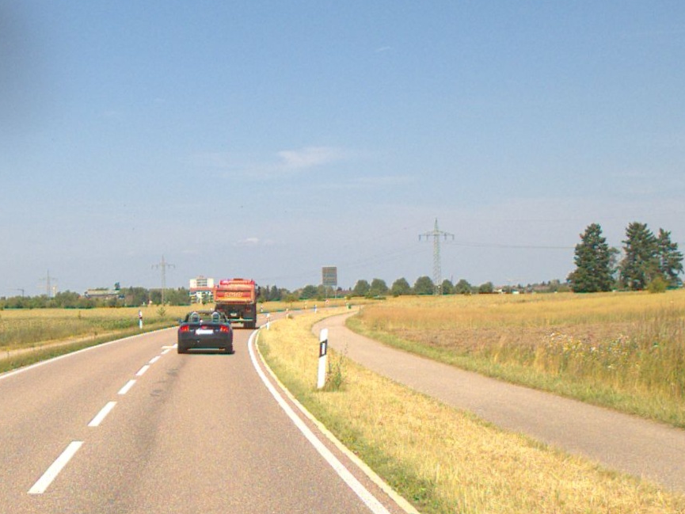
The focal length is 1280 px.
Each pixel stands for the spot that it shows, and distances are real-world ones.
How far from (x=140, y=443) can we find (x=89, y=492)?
378 cm

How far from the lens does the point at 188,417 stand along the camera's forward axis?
17276 mm

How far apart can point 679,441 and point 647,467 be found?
2.96m

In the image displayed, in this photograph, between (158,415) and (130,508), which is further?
(158,415)

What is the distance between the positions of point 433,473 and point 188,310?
92.9 feet

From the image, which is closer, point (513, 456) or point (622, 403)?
point (513, 456)

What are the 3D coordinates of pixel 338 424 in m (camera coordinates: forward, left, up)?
(16.38, 0.05, -2.04)

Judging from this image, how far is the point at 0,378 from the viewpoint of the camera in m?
25.9

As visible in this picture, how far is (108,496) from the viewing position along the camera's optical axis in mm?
10025

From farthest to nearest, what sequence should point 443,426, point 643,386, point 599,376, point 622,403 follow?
1. point 599,376
2. point 643,386
3. point 622,403
4. point 443,426

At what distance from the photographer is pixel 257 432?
15609mm

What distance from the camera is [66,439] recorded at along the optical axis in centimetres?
1431

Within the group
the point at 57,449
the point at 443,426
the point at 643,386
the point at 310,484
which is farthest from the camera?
the point at 643,386

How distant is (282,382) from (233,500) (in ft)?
52.4

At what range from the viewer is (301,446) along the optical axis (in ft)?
46.4

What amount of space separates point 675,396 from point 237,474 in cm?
1346

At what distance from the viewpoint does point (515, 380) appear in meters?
30.4

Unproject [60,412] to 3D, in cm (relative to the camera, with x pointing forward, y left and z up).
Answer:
(1789, 401, -211)

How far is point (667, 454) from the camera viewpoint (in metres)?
16.2

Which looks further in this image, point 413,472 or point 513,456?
point 513,456

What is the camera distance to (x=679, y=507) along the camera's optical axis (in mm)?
10574

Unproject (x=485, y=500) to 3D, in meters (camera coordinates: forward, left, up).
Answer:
(9.95, -1.09, -1.78)

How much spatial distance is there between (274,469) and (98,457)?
6.24 feet
